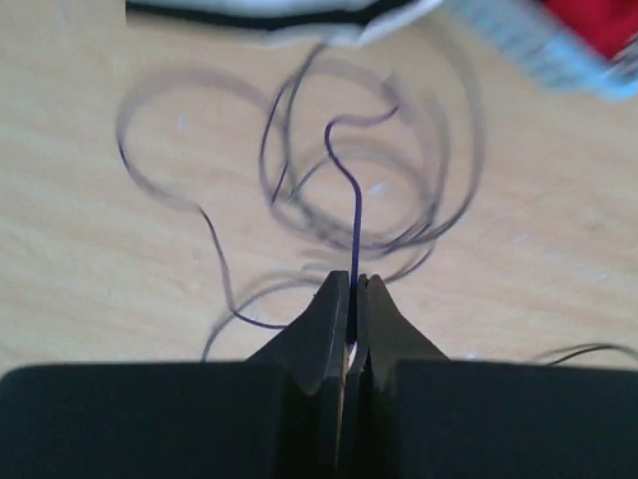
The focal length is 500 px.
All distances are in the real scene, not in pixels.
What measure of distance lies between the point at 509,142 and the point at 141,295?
282 millimetres

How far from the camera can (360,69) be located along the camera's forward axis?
336 millimetres

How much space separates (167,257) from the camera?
0.346m

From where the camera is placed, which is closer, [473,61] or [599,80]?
[599,80]

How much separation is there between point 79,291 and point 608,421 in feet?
1.187

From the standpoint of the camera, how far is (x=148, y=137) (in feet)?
1.087

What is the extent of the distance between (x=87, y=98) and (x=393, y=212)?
21.6 centimetres

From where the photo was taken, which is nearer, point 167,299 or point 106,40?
point 106,40

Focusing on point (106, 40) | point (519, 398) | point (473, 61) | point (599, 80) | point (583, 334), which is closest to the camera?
point (519, 398)

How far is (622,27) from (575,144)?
9.1 centimetres

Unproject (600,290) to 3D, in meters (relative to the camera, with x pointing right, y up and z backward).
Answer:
(0.226, -0.041, -0.384)

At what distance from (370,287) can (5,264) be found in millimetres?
303

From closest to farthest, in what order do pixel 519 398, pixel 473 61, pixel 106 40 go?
pixel 519 398
pixel 106 40
pixel 473 61

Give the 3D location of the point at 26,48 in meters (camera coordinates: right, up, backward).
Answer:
(-0.181, 0.118, -0.316)

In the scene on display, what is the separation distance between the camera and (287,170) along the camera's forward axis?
1.127ft

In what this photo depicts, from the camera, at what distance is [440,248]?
0.364m

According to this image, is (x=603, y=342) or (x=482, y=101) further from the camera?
(x=603, y=342)

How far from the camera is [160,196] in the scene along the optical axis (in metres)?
0.338

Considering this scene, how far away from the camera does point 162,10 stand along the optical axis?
0.309 m

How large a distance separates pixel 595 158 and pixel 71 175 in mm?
373

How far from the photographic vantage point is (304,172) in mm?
345

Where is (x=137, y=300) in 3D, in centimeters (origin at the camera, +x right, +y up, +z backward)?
(-12.3, -4.2, -34.9)

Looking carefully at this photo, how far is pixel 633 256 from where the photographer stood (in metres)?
0.382
